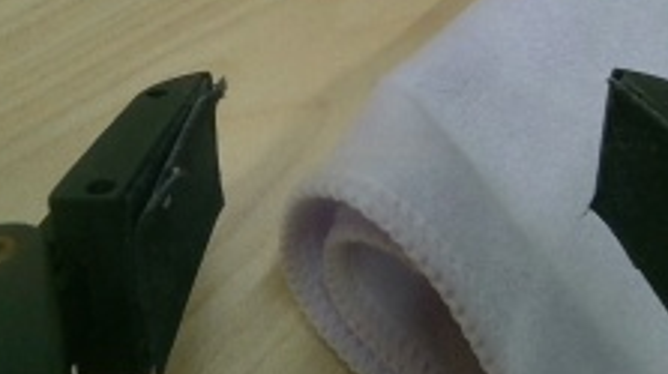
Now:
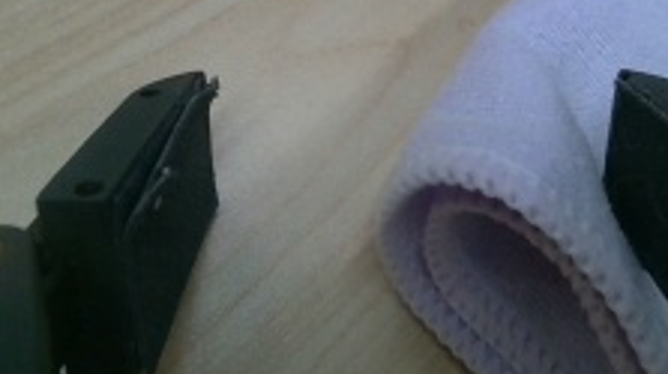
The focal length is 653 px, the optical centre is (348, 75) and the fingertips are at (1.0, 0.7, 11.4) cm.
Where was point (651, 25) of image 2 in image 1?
[525, 76]
